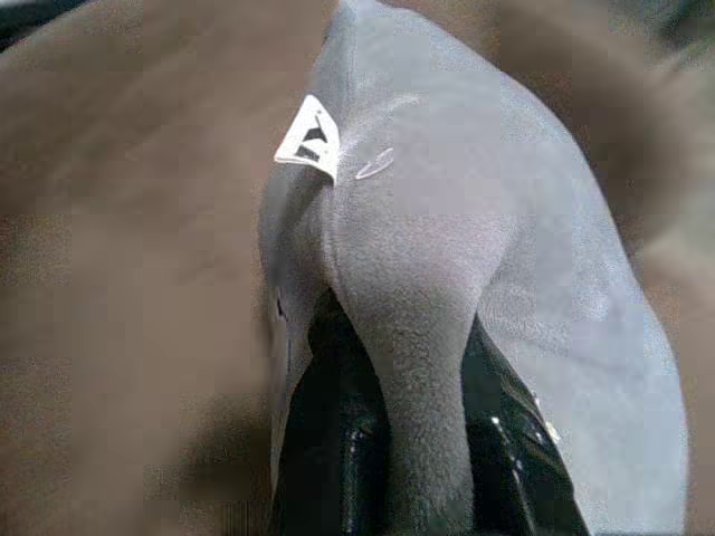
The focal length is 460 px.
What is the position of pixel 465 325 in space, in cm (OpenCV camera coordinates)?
(1.4, 0.8, 6.3)

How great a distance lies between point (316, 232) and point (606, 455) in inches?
3.29

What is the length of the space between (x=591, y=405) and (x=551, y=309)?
25mm

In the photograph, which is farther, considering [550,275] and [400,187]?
[550,275]

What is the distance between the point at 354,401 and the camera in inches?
2.38

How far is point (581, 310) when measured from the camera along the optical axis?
122 mm

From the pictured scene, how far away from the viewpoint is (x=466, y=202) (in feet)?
0.268

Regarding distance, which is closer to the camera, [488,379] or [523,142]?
[488,379]

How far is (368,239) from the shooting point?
0.234ft

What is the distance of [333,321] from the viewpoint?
0.068m

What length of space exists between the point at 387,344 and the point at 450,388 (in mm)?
10

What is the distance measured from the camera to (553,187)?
0.111 meters

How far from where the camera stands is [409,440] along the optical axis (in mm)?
60

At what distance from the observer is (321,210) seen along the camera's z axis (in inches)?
3.10

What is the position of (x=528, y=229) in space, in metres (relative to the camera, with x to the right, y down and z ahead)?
(0.041, -0.009, 0.113)

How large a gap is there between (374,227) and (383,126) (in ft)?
0.115

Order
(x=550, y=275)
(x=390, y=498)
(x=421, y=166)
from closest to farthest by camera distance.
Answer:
(x=390, y=498) < (x=421, y=166) < (x=550, y=275)

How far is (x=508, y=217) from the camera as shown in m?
0.095

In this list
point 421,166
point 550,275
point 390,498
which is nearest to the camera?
point 390,498

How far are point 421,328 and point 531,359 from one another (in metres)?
0.059

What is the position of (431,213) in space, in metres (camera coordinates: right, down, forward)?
(0.012, -0.009, 0.075)

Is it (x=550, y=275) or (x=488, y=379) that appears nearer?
(x=488, y=379)
